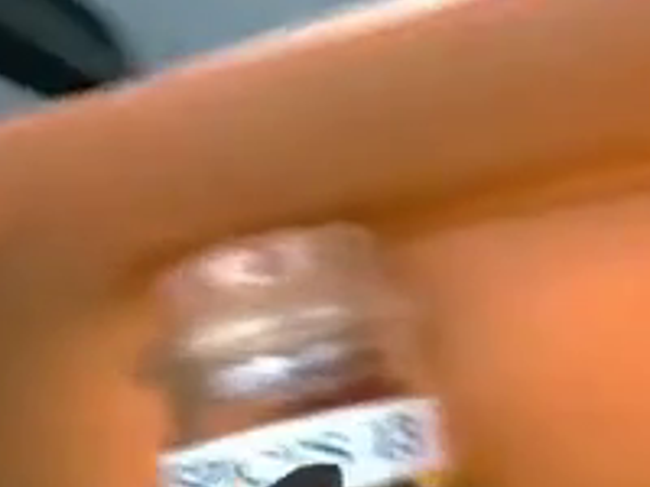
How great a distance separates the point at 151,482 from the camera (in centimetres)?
17.0

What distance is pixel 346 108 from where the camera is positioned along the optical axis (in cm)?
11.7

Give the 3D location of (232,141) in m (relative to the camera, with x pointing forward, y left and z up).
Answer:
(0.123, 0.010, 0.011)

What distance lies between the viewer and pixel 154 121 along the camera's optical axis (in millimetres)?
114

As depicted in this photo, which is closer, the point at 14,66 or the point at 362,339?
the point at 362,339

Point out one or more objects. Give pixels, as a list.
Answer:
- spice jar (316, 446)

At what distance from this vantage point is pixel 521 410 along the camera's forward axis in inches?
6.16

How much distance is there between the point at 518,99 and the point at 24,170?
0.056 metres

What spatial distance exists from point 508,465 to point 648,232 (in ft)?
0.135

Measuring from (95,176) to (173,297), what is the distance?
0.023m

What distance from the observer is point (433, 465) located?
0.428ft

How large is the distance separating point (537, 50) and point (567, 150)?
0.136ft

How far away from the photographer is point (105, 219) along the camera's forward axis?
142 mm

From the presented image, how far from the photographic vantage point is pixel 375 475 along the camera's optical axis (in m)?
0.129

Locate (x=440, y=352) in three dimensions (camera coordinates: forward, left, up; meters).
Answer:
(0.161, -0.018, -0.017)

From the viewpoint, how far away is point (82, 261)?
0.503 feet
